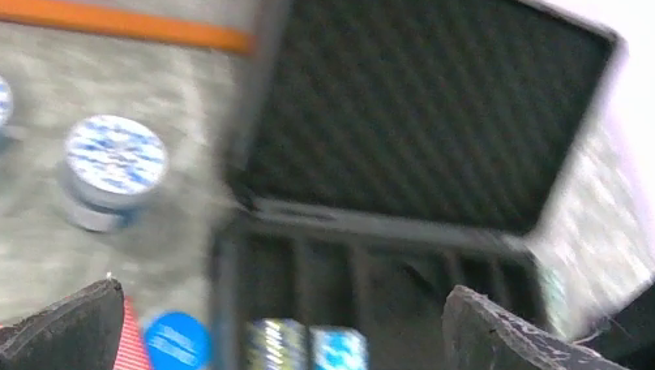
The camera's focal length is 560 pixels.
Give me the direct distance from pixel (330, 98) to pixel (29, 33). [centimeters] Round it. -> 25 cm
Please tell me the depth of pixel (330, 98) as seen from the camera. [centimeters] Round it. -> 45 cm
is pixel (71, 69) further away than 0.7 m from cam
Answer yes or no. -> No
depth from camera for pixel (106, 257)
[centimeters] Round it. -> 41 cm
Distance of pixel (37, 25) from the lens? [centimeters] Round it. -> 46 cm
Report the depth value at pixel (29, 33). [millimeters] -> 457 mm
